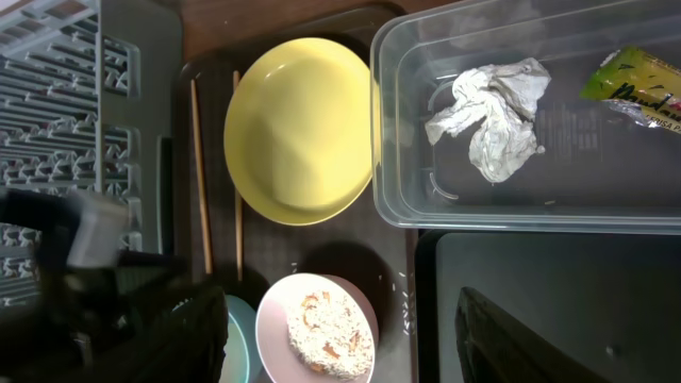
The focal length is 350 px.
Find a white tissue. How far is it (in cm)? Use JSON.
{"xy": [497, 90], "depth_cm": 25.7}
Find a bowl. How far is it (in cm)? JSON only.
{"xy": [296, 121], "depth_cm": 36.2}
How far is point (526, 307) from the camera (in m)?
0.270
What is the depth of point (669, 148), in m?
0.230
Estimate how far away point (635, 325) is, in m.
0.241
